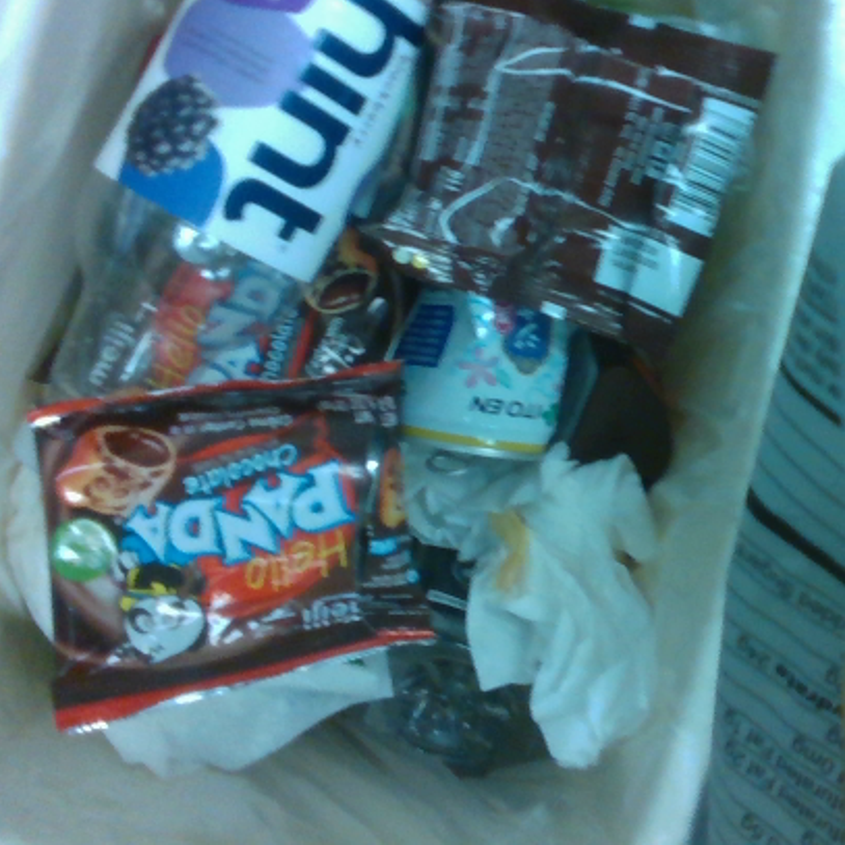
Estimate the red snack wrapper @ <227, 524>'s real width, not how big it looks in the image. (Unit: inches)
3.6 inches
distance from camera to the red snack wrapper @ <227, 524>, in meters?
0.340 meters
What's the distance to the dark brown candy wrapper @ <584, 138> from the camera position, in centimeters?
36.0 centimeters
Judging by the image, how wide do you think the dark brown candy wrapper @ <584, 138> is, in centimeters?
8.8 centimeters
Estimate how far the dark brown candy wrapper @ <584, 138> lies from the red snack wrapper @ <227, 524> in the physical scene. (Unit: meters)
0.145 meters
